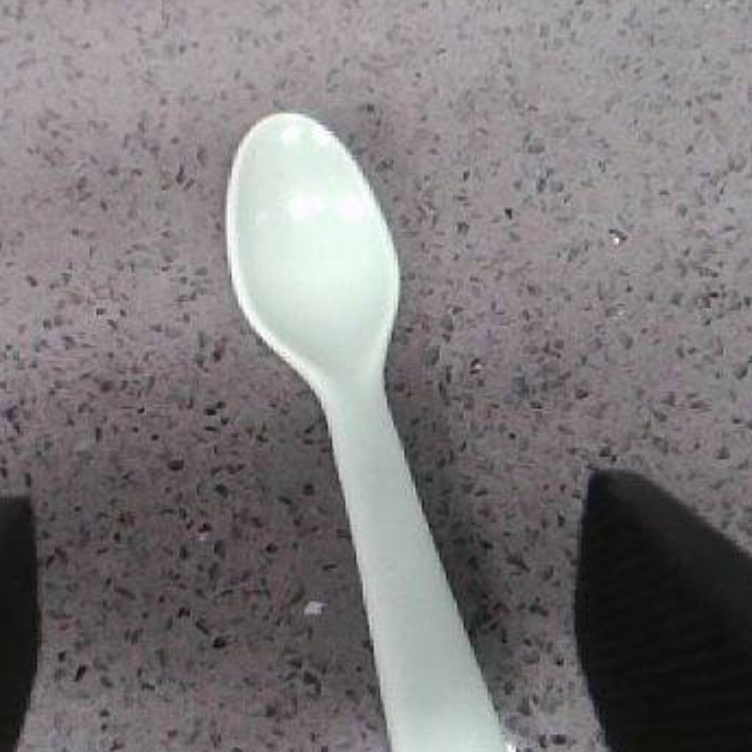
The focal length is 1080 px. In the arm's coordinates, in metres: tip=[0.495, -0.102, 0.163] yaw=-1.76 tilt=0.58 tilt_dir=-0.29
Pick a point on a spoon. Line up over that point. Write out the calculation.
Spoon: pixel (361, 462)
Where the gripper would land: (254, 534)
Gap right in the picture ≈ 0.021 m
Gap up in the picture ≈ 0.015 m
Picture right, in the arm's axes = (cos(yaw), sin(yaw)) = (cos(-1.76), sin(-1.76)) = (-0.188, -0.982)
Picture up, in the arm's axes = (-sin(yaw), cos(yaw)) = (0.982, -0.188)
Move = gap right · picture right + gap up · picture up = 0.021 · (-0.188, -0.982) + 0.015 · (0.982, -0.188) = (0.011, -0.023) m
New position = tip + move = (0.495, -0.102) + (0.011, -0.023) = (0.506, -0.125) m
Distance to move = √(0.011² + (-0.023)²) = 0.025 m
Already lined up (within 0.02 m)? 0.025 ≥ 0.02, so no
